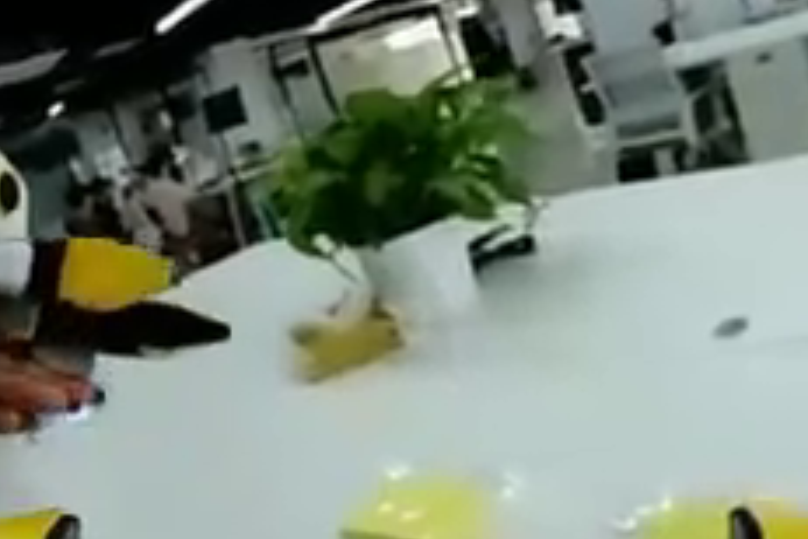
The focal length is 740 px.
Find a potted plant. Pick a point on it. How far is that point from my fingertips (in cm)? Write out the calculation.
Where the fingertips would meet: pixel (465, 499), depth ≈ 12.8 cm
Potted plant: pixel (410, 166), depth ≈ 94.6 cm
Forward = object depth - fingertip depth = 94.6 - 12.8 = 81.8 cm
Right of the fingertips ≈ -0.2 cm
Down from the fingertips ≈ -9.6 cm
Distance = √(forward² + right² + down²) = √(81.8² + (-0.2)² + (-9.6)²) = 82.4 cm
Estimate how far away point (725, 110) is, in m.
3.42
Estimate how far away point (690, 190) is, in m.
1.17
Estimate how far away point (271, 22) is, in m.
5.77
